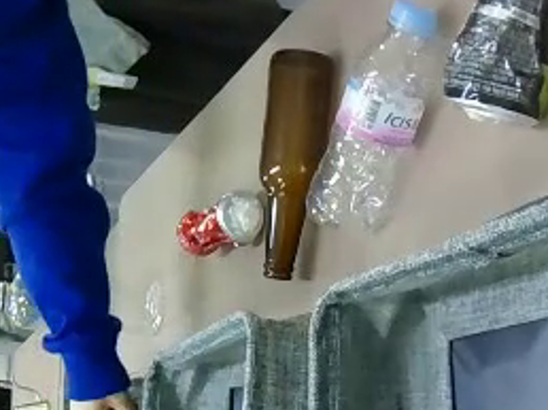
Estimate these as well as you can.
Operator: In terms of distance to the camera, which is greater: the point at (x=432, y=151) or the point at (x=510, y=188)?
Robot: The point at (x=432, y=151)
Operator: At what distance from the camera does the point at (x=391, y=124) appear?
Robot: 51.8 cm
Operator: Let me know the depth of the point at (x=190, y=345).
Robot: 66.5 cm
